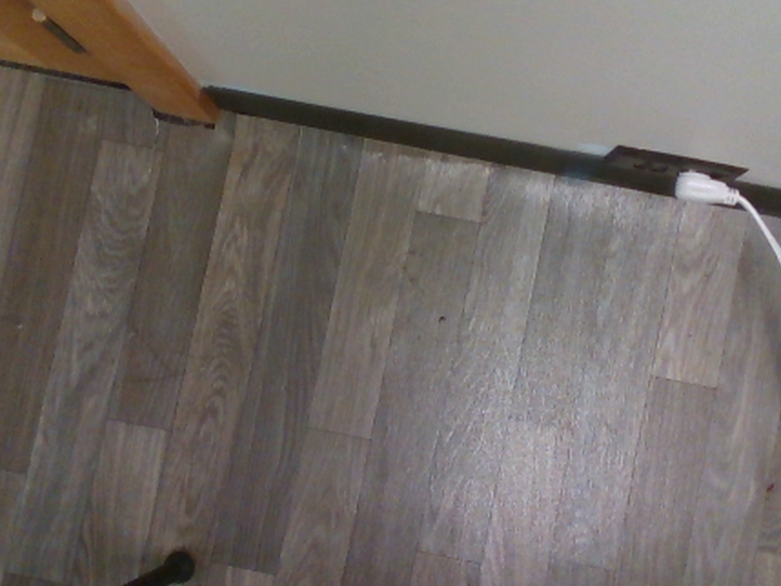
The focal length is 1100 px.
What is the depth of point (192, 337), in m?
1.304
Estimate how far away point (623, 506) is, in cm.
128.8
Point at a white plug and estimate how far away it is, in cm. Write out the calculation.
Pixel: (698, 186)
Edges: (675, 184), (738, 192)
Apparent span = √((738 − 675)² + (192 − 184)²) = 64 px
Physical span ≈ 7.3 cm
Depth = focal length × physical span ÷ apparent span = 1100 × 7.3 ÷ 64 = 125.5 cm
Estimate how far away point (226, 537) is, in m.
1.293
